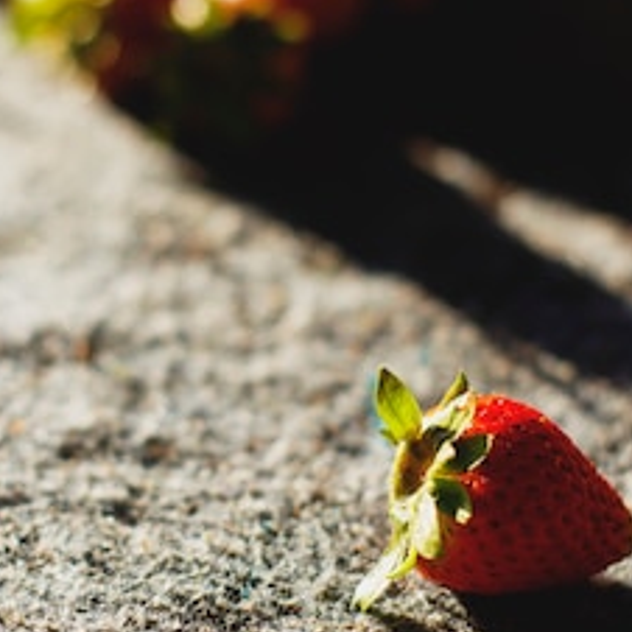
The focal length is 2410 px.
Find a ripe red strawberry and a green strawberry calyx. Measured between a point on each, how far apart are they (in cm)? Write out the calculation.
Ripe red strawberry: at (490, 496), depth ≈ 30.0 cm
Green strawberry calyx: at (423, 476), depth ≈ 30.4 cm
Offset in the image plane ≈ 0.8 cm
Depth offset = 30.4 - 30.0 = 0.4 cm
Distance = √(offset in the image plane² + depth offset²) = √(0.8² + 0.4²) = 0.9 cm
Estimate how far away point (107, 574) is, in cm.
31.7
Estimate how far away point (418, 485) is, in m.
0.30
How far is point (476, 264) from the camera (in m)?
0.38
